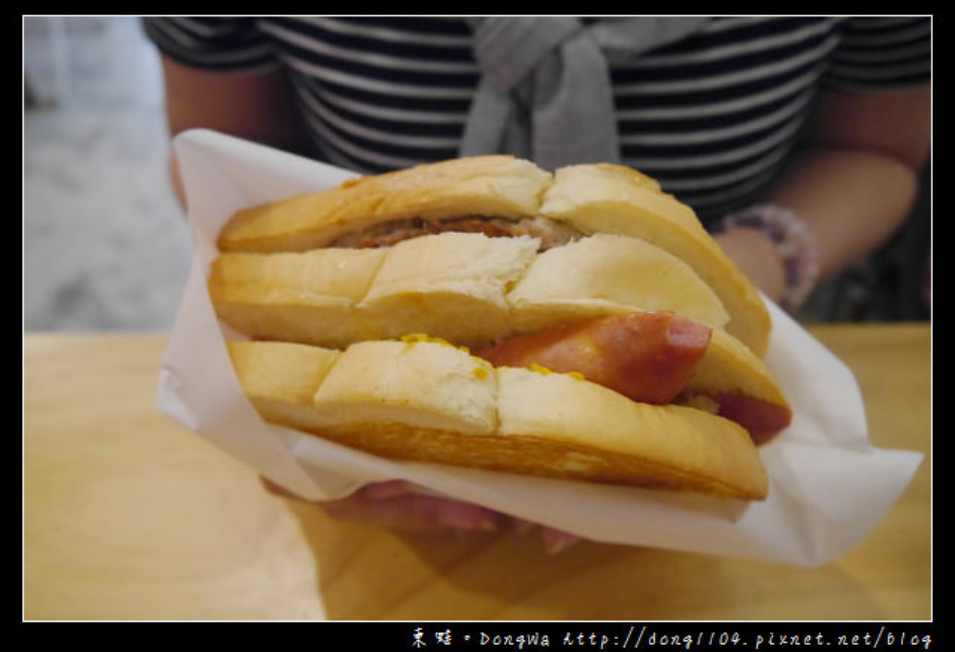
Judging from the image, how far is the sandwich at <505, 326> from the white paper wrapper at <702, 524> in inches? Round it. 3 inches.
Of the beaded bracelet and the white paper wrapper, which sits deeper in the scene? The beaded bracelet.
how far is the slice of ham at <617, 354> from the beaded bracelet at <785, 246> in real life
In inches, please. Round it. 7 inches.
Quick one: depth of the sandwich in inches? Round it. 10 inches.
